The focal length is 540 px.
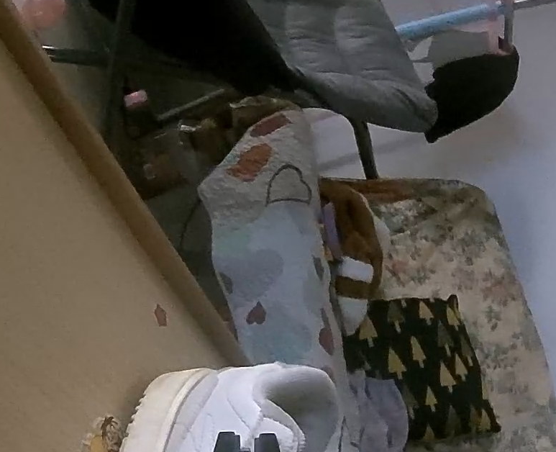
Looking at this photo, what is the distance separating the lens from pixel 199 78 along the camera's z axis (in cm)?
85.7

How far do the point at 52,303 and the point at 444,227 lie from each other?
1.497 metres

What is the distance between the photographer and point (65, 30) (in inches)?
43.69

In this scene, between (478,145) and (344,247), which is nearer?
(344,247)

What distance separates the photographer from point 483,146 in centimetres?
180.7

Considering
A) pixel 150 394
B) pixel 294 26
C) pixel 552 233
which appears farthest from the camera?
pixel 552 233

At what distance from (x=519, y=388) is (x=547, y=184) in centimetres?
72.5

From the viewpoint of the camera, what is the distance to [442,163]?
72.40 inches

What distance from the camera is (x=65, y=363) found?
192mm

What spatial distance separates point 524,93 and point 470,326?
3.279ft

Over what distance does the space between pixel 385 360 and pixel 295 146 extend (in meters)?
0.543

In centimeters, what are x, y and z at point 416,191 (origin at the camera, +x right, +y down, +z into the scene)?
(42.8, -11.6, 164.1)

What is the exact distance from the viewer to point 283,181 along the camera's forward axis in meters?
1.161

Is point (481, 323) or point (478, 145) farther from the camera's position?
point (478, 145)

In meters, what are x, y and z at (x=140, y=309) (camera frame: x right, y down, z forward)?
(-0.069, 0.041, 0.262)

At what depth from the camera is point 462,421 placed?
1.193 metres

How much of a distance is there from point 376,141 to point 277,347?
52.72 inches

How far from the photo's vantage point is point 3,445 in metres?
0.145

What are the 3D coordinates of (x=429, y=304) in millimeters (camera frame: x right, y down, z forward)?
(394, 195, 1352)

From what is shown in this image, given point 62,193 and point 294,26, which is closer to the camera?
point 62,193

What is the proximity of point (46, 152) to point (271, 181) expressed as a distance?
0.942 m

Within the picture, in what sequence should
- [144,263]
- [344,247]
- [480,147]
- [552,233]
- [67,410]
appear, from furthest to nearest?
1. [480,147]
2. [552,233]
3. [344,247]
4. [144,263]
5. [67,410]

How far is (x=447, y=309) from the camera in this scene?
1355 millimetres
